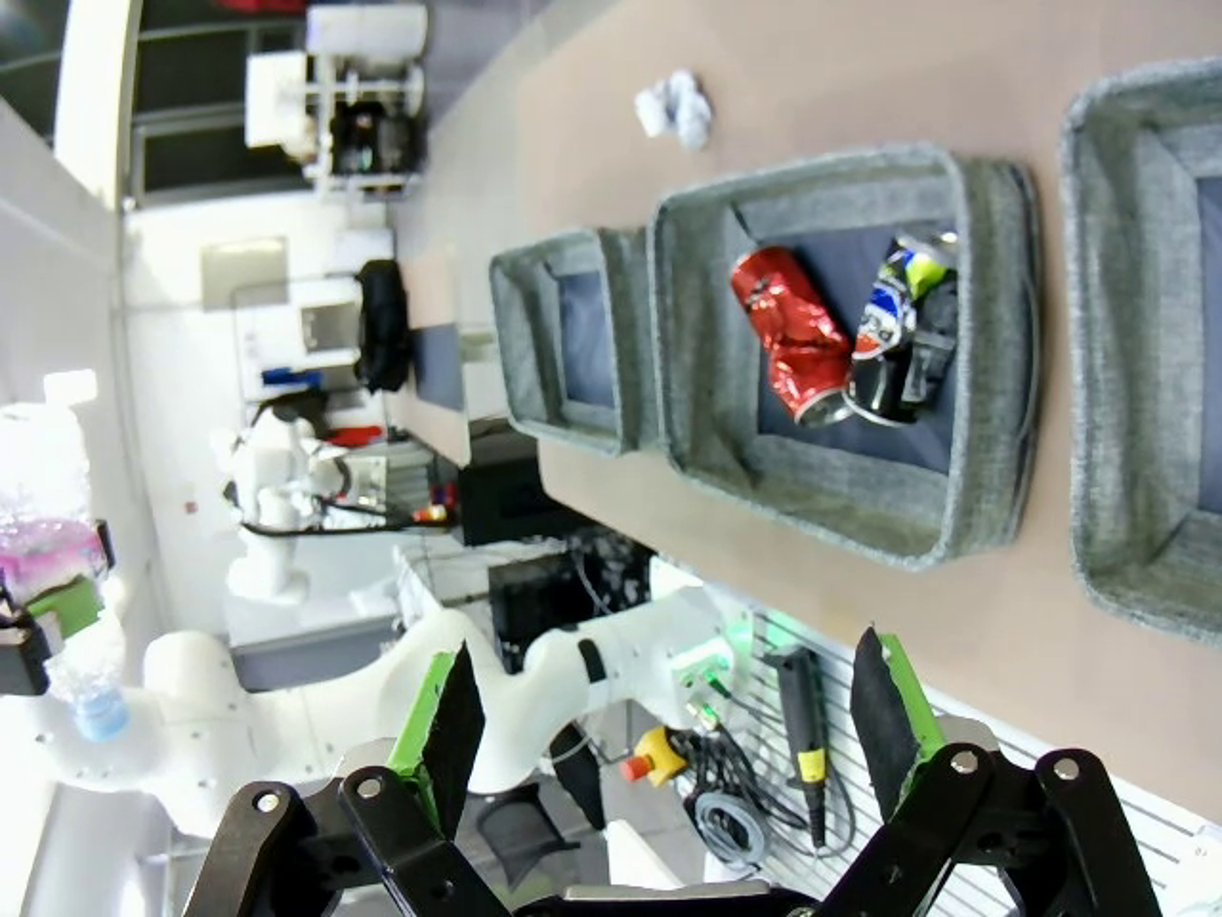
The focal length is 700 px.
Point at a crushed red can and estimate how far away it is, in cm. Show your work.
Pixel: (795, 325)
Edges: (765, 348), (835, 321)
Size in pixels = sqrt((835 - 765)**2 + (348 - 321)**2) = 75 px
Physical size ~ 5.2 cm
Distance from the camera = focal length * physical size / size in pixels = 700 * 5.2 / 75 = 48.5 cm
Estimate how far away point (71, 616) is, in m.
0.237
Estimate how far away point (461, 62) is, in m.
3.771
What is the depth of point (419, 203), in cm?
501.9
